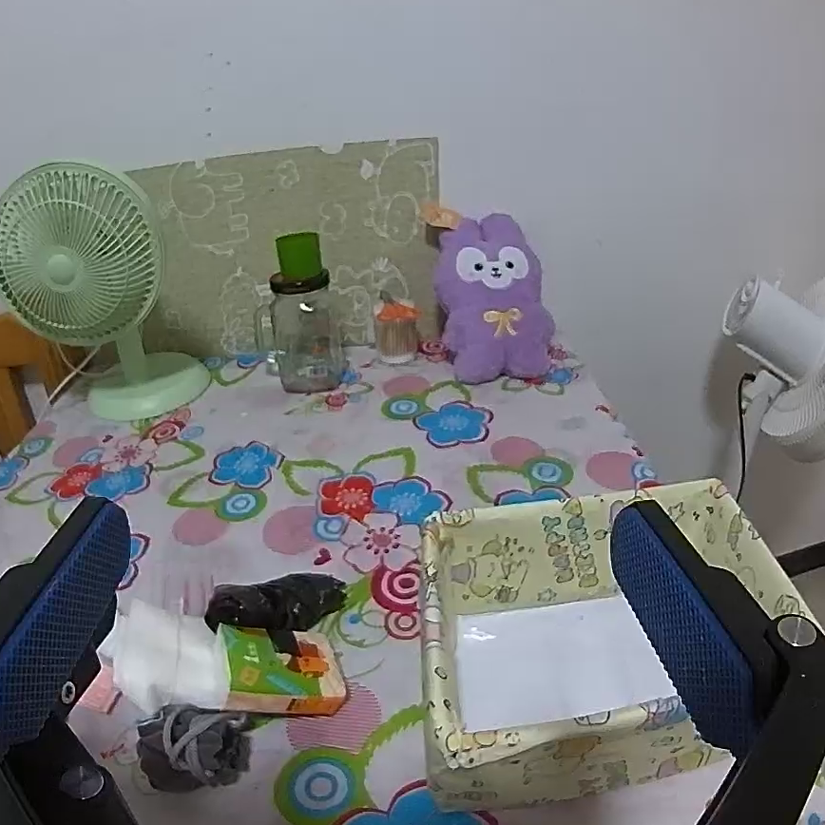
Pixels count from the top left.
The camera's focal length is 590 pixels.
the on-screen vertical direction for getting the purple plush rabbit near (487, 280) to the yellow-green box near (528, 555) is down
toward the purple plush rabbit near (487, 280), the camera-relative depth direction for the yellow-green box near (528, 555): farther
